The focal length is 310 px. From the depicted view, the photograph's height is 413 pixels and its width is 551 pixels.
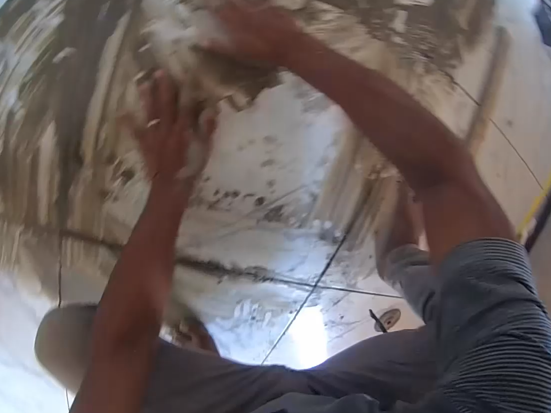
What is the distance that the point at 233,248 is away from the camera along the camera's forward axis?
537 mm

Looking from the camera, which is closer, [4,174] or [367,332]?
[4,174]

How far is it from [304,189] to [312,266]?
174 millimetres

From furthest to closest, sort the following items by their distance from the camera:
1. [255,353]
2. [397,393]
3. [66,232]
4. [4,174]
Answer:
1. [255,353]
2. [66,232]
3. [4,174]
4. [397,393]

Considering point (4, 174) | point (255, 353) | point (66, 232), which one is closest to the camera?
point (4, 174)

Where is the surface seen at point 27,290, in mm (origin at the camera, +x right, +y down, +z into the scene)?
(-494, 169, 453)

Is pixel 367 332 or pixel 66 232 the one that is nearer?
pixel 66 232

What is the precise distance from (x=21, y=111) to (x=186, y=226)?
13.12 inches

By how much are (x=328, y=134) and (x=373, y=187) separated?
143 millimetres

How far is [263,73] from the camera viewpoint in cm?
40.1

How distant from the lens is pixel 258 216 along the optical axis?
519mm

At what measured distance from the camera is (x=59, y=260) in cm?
45.1

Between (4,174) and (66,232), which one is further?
(66,232)

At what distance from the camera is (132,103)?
375 mm

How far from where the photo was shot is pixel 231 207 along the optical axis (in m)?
0.50

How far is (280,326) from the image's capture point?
0.68 metres

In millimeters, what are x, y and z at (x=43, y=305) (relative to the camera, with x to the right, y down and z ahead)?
(-473, 203, 476)

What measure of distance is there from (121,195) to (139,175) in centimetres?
4.8

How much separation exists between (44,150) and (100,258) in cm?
21.6

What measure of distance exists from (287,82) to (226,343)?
1.851 ft

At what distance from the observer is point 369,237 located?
61.4 cm

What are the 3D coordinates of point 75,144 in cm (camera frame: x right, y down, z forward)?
(-28.9, -9.6, 37.5)

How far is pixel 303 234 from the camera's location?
56.0 cm
